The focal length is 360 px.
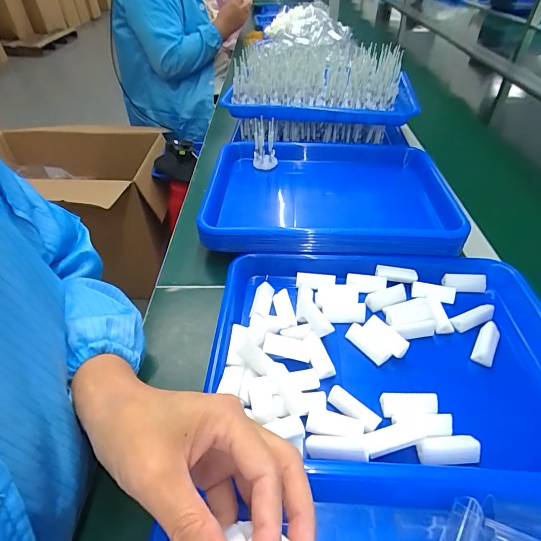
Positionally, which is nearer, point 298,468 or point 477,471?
point 298,468

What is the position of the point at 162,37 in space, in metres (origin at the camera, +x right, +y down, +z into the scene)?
(-0.366, -0.791, 1.217)

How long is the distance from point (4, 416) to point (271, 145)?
487 millimetres

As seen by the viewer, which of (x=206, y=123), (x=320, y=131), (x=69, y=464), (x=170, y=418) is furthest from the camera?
(x=206, y=123)

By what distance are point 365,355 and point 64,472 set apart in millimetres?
262

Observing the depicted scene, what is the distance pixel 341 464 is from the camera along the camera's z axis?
0.259 metres

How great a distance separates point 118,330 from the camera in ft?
0.882

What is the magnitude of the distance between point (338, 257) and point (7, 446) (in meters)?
0.347

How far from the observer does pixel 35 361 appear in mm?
209

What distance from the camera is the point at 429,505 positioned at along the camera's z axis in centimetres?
25.4

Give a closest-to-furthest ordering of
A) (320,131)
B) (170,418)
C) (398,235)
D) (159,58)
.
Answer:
(170,418) < (398,235) < (320,131) < (159,58)

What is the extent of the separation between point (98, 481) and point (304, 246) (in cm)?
30.1

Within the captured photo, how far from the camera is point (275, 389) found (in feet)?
1.040

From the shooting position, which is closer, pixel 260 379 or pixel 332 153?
pixel 260 379

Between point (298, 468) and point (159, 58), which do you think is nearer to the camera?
point (298, 468)

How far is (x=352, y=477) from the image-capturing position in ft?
0.832

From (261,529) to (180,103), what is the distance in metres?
1.463

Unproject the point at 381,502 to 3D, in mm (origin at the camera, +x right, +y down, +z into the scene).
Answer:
(81, 170, 262)

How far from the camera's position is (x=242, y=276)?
435 mm

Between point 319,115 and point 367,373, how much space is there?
43.1 centimetres

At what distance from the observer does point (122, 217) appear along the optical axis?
1105 mm

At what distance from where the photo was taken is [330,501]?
264 millimetres

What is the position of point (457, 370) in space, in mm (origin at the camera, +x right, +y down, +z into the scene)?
(181, 97, 346)
